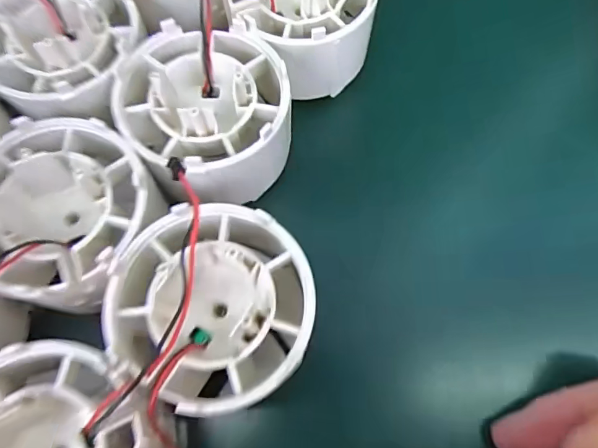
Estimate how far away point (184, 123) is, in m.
0.135
